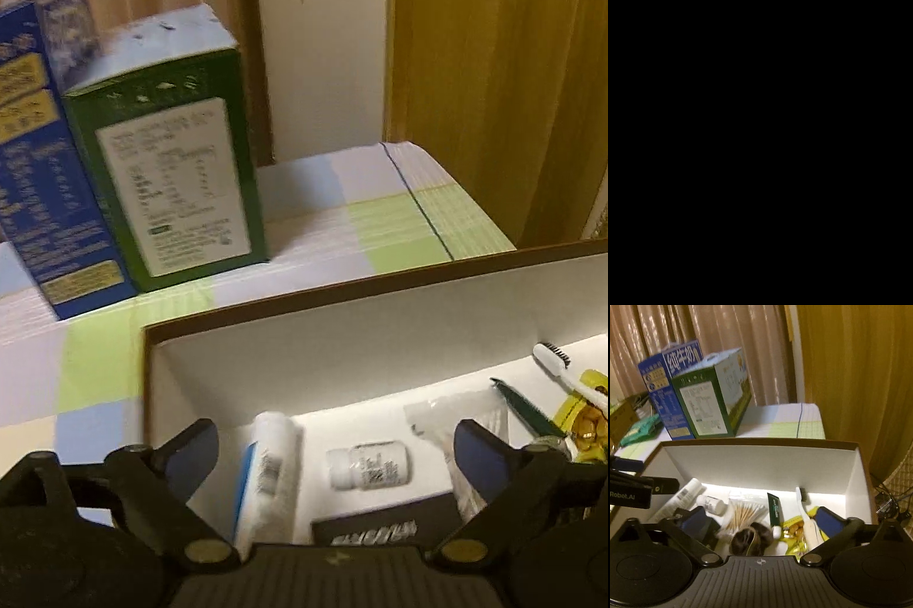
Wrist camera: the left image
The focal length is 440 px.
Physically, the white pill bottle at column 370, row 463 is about 50 mm in length.
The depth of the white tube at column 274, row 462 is 246 mm.
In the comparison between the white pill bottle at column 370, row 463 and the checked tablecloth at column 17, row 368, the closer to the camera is the white pill bottle.
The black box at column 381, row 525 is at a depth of 205 mm.
